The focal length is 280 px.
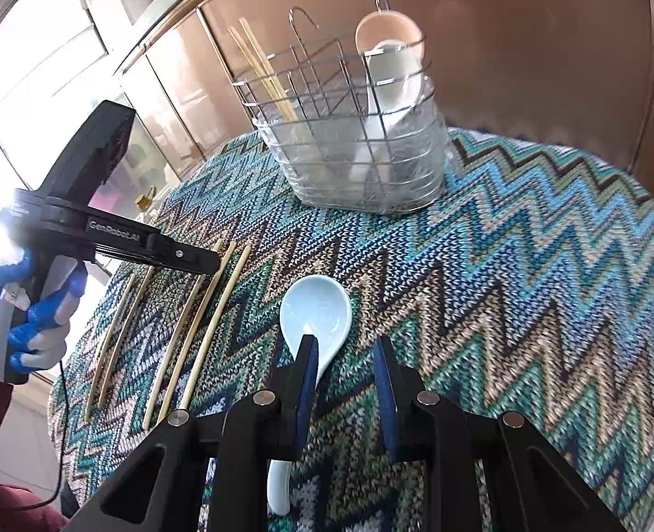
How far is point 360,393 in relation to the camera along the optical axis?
152 millimetres

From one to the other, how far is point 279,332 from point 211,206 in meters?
0.212

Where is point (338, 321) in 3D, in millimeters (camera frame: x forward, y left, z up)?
(169, -7, -33)

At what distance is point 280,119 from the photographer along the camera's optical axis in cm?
19.3

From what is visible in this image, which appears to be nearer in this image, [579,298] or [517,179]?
[579,298]

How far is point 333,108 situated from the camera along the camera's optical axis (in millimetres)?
170

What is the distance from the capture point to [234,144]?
16.89 inches

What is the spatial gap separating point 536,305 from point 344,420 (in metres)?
0.136

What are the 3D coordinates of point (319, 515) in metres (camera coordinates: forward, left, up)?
(0.113, 0.007, -0.138)

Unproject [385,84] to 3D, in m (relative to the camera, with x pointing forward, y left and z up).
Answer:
(0.131, -0.031, 0.100)

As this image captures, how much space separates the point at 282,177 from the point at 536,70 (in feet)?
0.976

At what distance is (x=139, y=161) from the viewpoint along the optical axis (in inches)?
35.92

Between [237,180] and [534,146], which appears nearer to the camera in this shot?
[534,146]

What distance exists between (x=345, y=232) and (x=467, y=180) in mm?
117

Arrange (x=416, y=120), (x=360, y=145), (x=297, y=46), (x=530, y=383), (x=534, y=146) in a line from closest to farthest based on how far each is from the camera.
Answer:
(x=530, y=383) → (x=416, y=120) → (x=360, y=145) → (x=534, y=146) → (x=297, y=46)

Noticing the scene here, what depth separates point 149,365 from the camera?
0.214 m

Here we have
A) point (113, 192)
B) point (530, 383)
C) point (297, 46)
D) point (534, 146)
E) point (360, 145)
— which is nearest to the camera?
point (530, 383)

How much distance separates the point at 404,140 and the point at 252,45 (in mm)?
153

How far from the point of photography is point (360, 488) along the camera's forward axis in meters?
0.118

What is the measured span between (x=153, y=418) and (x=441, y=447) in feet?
0.745

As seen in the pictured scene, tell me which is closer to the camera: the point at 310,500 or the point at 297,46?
the point at 310,500

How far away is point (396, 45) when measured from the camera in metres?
0.115

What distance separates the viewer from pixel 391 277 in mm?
190
